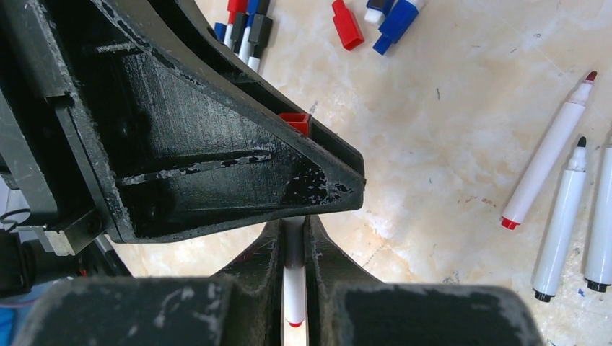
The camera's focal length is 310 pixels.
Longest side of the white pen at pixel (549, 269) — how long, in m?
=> 0.09
